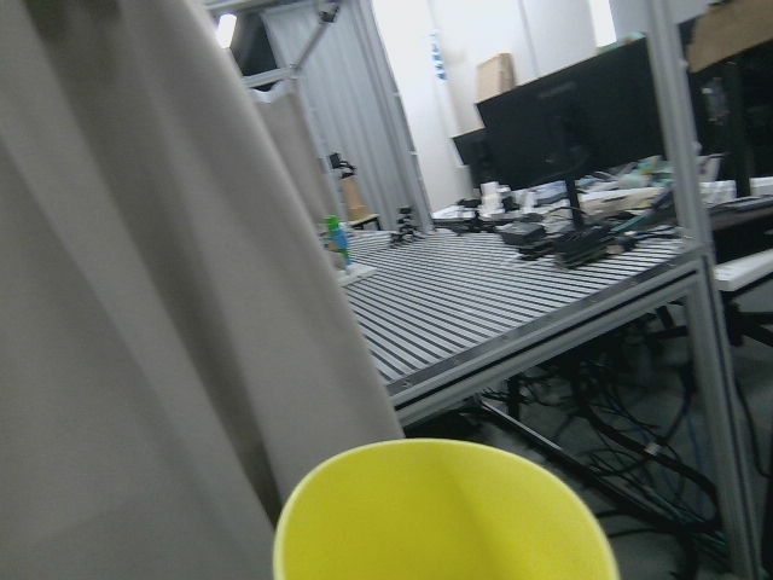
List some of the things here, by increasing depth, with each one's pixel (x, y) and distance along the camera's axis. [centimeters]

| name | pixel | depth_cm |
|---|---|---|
| gray curtain | [180, 346] | 61.9 |
| black keyboard | [750, 203] | 103.1 |
| cardboard box | [728, 29] | 112.5 |
| black computer monitor | [732, 98] | 112.9 |

